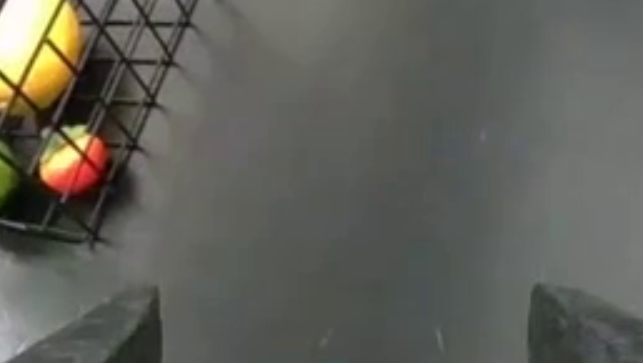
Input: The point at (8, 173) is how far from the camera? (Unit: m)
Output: 0.399 metres
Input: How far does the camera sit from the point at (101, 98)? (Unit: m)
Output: 0.423 metres
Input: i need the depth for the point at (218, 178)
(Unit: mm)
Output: 376 millimetres
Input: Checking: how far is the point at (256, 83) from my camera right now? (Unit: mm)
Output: 396 millimetres
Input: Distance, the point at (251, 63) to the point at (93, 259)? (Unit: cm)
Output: 12.3 centimetres
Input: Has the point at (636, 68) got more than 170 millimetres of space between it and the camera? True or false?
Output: true
